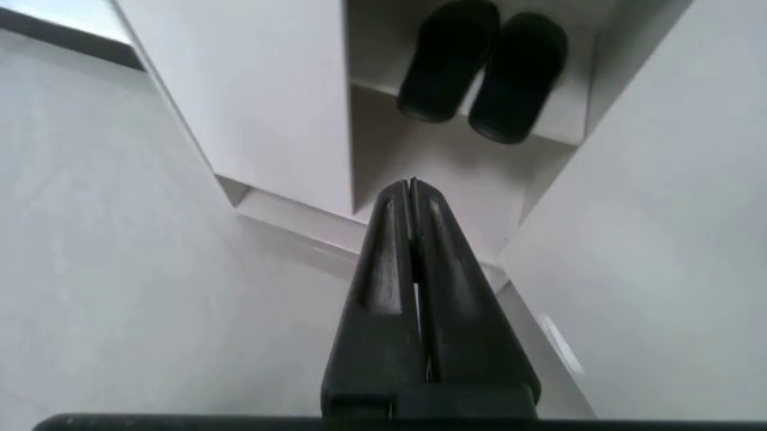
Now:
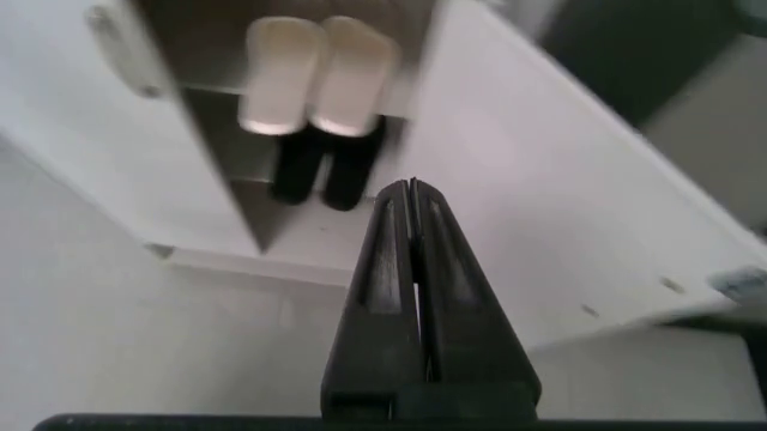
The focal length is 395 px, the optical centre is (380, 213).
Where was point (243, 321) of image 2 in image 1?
[315, 292]
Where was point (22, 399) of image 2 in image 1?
[59, 326]
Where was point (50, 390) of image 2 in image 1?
[89, 324]
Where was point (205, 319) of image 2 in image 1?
[271, 280]
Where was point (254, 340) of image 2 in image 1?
[324, 318]
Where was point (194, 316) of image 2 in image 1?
[259, 274]
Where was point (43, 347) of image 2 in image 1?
[94, 275]
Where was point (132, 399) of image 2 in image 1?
[170, 356]
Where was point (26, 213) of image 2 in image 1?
[115, 137]
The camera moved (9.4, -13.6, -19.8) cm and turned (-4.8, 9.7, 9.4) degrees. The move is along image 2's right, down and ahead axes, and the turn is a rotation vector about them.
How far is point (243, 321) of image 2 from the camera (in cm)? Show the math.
In image 1: (315, 292)
Lens distortion: small
Without the rotation = (315, 292) rotated by (4.8, -9.7, -9.4) degrees = (257, 276)
Shift in y = 276 - 321 = -45 px
Pixels from centre = 276 - 213 = 63 px
Depth = (focal length · move down - pixels from centre · move ahead) / shift = (395 · (-13.6) - 63 · (-19.8)) / (-45) = (-5372 - (-1247.4)) / (-45) = -4124.6 / (-45) = 91.7 cm
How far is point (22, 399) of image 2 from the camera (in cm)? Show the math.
In image 1: (59, 326)
Lens distortion: small
Without the rotation = (59, 326) rotated by (4.8, -9.7, -9.4) degrees = (-33, 370)
Shift in x = -33 - 22 = -55 px
Pixels from centre = -33 - 380 = -413 px
Depth = (focal length · move right - pixels from centre · move ahead) / shift = (395 · 9.4 - (-413) · (-19.8)) / (-55) = (3713 - 8177.4) / (-55) = -4464.4 / (-55) = 81.2 cm
